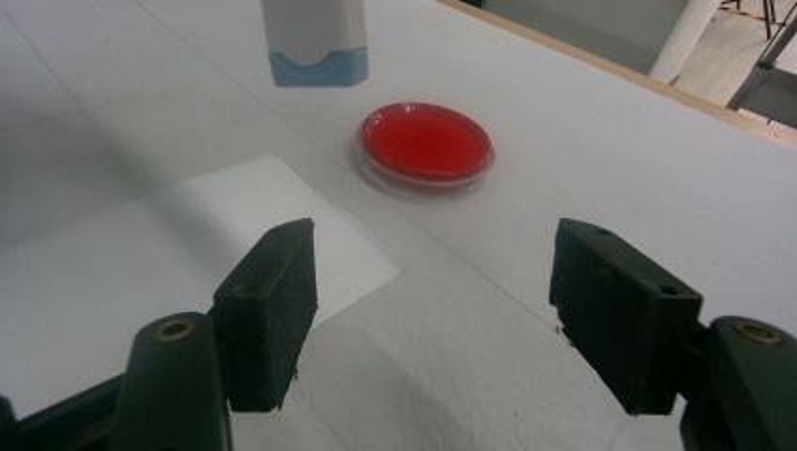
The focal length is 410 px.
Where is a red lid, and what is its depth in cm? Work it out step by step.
Pixel: (421, 139)
Edge pixels: (361, 129), (492, 155)
Size in pixels = √((492 - 361)² + (155 - 129)²) = 134 px
Physical size ≈ 7.5 cm
Depth = focal length · physical size / size in pixels = 410 · 7.5 / 134 = 22.9 cm
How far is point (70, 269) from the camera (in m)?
0.158
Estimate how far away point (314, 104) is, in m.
0.274
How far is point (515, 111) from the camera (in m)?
0.304
